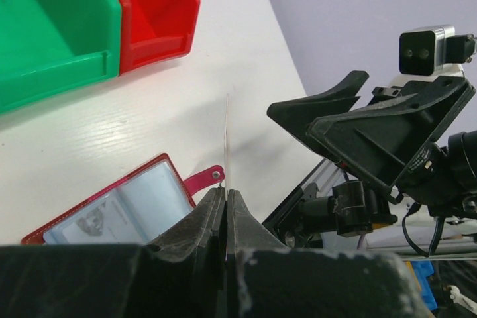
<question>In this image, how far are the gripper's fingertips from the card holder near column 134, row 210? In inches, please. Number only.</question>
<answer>6.3</answer>
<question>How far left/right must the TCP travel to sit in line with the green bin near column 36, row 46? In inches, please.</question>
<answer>6.8 left</answer>
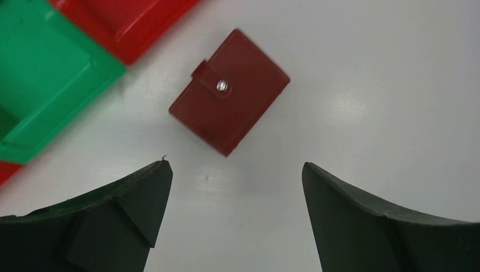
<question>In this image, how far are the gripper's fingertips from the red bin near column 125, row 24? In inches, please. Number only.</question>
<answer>5.7</answer>
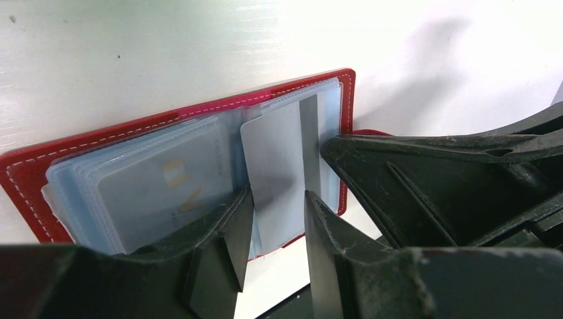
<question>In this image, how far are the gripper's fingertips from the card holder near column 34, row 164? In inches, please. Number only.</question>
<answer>3.8</answer>
